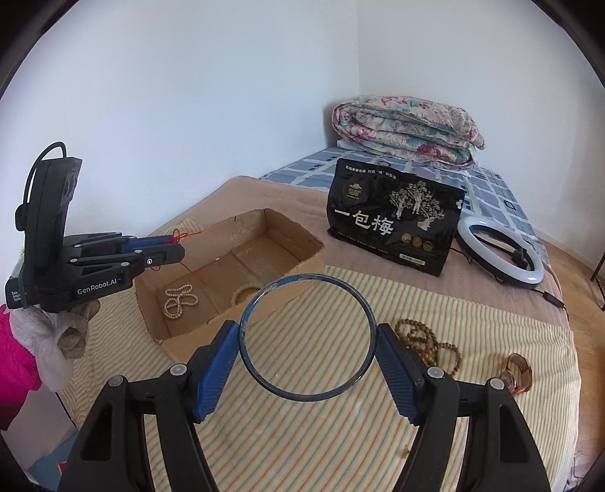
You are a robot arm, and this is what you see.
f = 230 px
<question>Distance of the spot at pixel [274, 364] from the lens in mm? Digits only.</question>
<answer>255</answer>
<question>distance from camera to the spot at pixel [470, 127] in mm? Digits only.</question>
<answer>682</answer>
<question>Quick one: depth of the spot at pixel [114, 178] in mm? Digits only.</question>
<answer>371</answer>
